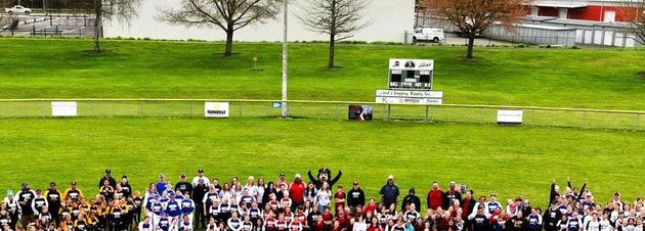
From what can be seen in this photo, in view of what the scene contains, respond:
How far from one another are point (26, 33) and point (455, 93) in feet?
152

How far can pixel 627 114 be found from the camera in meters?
35.0

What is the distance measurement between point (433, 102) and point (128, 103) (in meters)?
15.2

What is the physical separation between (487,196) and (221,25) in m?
36.9

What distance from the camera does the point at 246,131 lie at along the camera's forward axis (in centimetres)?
3009

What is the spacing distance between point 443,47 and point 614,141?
30316 mm

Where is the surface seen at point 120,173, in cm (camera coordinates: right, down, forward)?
(-700, 200, 2328)

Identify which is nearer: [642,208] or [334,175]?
[642,208]

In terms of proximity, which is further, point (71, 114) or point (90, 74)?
point (90, 74)

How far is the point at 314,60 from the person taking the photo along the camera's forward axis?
53957 mm

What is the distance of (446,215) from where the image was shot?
17.6 m

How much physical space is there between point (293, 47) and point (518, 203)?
42.3 meters

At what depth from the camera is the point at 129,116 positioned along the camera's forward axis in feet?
106

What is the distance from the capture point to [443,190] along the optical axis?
71.5 ft

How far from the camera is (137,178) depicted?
22654 mm

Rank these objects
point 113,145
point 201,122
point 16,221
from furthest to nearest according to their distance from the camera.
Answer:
point 201,122, point 113,145, point 16,221

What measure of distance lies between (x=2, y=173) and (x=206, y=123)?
10.5m

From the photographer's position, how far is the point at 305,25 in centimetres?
6176

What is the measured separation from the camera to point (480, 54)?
5626 centimetres

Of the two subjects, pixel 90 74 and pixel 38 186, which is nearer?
pixel 38 186

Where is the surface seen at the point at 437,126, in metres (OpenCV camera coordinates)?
(5.25, 0.49, 32.09)

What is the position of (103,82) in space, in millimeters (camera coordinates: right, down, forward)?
(-14256, -2165, 43723)

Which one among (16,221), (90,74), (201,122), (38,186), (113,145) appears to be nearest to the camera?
(16,221)
